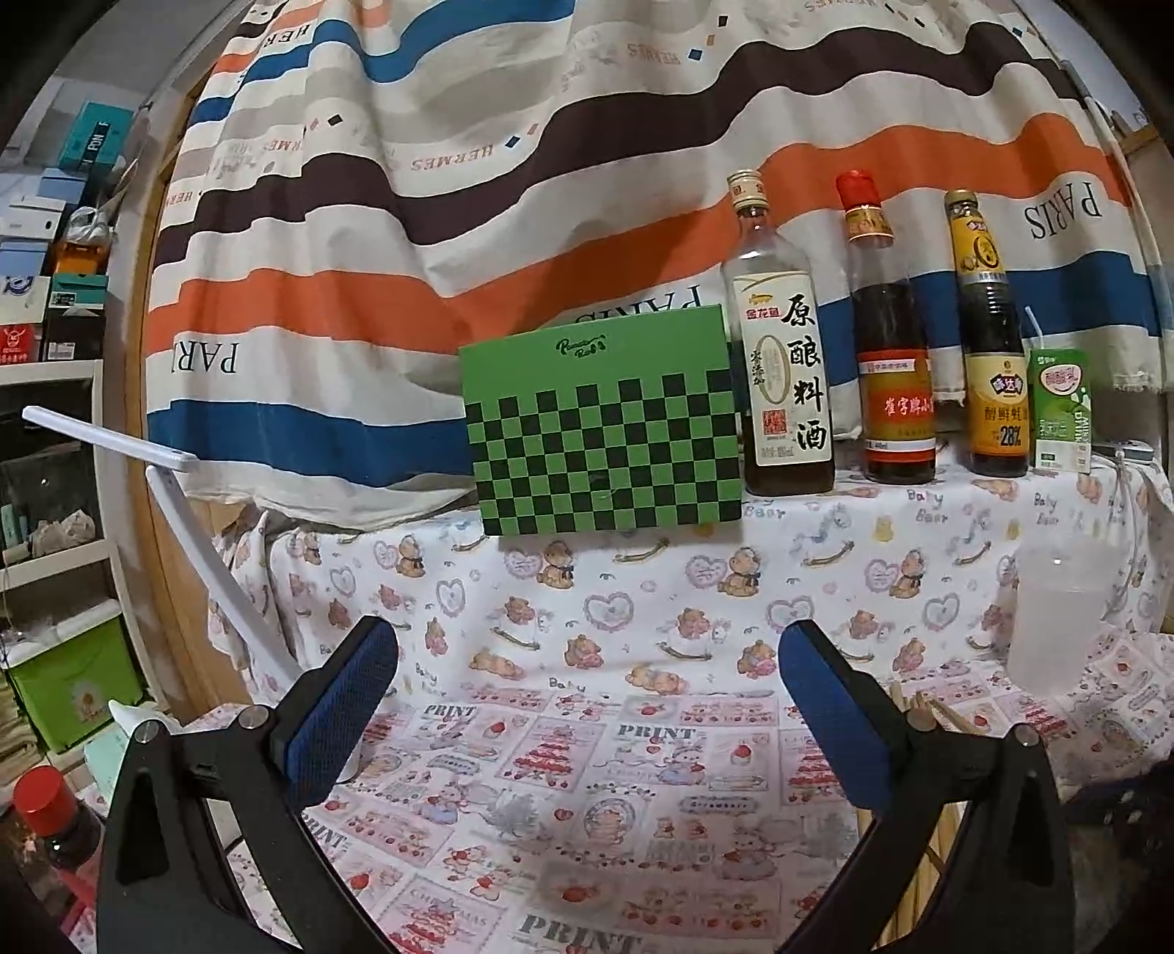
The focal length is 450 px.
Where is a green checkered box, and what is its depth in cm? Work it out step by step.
Position in the image: (601, 425)
Opposite edges: (469, 440), (733, 411)
Apparent size = sqrt((733 - 469)^2 + (440 - 411)^2) = 266 px
Actual size: about 17.3 cm
Distance from the camera = focal length * actual size / apparent size = 450 * 17.3 / 266 = 29.3 cm
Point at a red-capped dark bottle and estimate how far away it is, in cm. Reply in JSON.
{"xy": [886, 319], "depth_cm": 26.7}
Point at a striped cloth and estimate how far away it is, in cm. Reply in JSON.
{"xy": [413, 180], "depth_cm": 36.3}
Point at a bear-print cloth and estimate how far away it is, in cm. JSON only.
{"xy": [588, 756], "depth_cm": 26.2}
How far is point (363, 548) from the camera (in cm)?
37.1
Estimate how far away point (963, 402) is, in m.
0.28
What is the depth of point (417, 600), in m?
0.37
